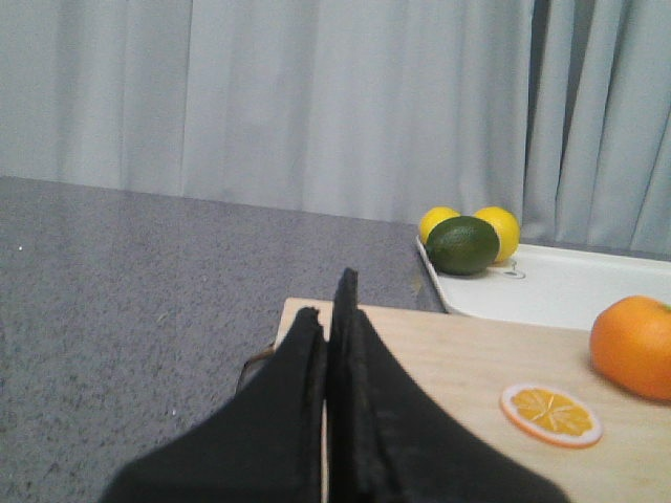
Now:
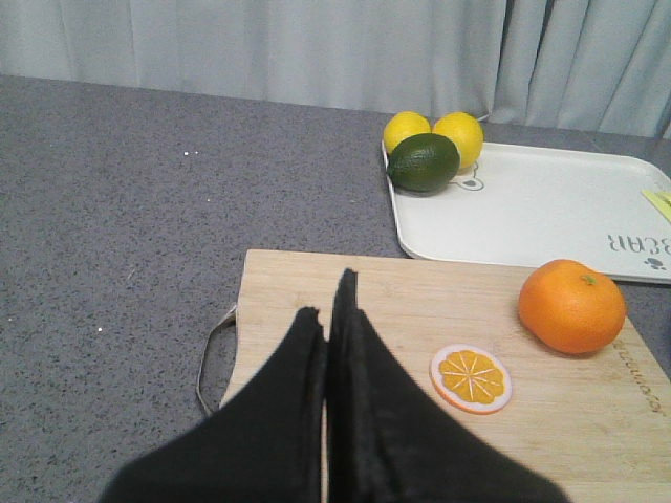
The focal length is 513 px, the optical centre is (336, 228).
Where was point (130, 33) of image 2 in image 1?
[182, 146]
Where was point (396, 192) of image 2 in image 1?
[437, 272]
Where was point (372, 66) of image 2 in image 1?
[402, 179]
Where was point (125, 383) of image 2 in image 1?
[147, 402]
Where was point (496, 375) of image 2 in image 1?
[579, 413]
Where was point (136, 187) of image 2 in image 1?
[174, 257]
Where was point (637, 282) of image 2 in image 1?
out of view
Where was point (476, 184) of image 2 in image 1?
[517, 275]
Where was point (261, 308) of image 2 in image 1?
hidden
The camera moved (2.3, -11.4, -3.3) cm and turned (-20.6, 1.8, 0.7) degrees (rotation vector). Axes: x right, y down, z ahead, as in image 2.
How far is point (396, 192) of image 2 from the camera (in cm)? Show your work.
In image 1: (437, 272)
Lens distortion: small
With the camera's turn undone = (437, 272) rotated by (20.6, -1.8, -0.7) degrees = (423, 83)
Parallax in y = 83 − 192 = -109 px
Pixels from centre = 83 − 228 = -145 px
Depth = (focal length × move down − pixels from centre × move ahead) ÷ parallax = (513 × (-11.4) − (-145) × (-3.3)) ÷ (-109) = (-5848.2 − 478.5) ÷ (-109) = -6326.7 ÷ (-109) = 58.0 cm
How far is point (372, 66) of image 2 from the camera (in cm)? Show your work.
In image 1: (402, 179)
Lens distortion: small
With the camera's turn undone = (402, 179) rotated by (20.6, -1.8, -0.7) degrees = (390, -23)
Parallax in y = -23 − 66 = -89 px
Pixels from centre = -23 − 228 = -251 px
Depth = (focal length × move down − pixels from centre × move ahead) ÷ parallax = (513 × (-11.4) − (-251) × (-3.3)) ÷ (-89) = (-5848.2 − 828.3) ÷ (-89) = -6676.5 ÷ (-89) = 75.0 cm
